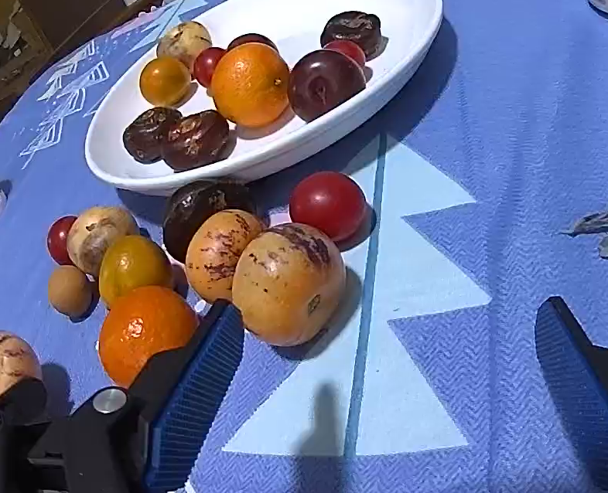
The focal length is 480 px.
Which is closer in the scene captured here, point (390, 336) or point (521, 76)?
point (390, 336)

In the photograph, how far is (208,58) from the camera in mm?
312

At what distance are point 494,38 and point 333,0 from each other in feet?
0.480

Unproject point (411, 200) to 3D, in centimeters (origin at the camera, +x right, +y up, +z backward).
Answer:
(4.7, 2.0, -20.6)

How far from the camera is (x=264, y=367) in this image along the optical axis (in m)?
0.184

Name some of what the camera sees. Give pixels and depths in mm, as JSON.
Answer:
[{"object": "speckled fruit", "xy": [290, 284], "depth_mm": 156}]

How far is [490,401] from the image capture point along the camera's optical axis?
138 mm

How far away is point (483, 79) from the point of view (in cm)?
23.7

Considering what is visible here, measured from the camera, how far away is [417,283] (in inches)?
7.02

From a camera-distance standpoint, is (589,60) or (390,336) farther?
(589,60)

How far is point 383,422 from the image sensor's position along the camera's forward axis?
151mm

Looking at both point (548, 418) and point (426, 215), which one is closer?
point (548, 418)

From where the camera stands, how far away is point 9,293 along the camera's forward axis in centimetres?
29.7

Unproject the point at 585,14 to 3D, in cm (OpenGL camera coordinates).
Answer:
(17.8, 14.8, -24.0)

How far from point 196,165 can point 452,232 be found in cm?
14.5

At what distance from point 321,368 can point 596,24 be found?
25.7 cm

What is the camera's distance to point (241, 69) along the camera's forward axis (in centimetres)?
24.3

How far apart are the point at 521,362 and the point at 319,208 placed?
98 mm
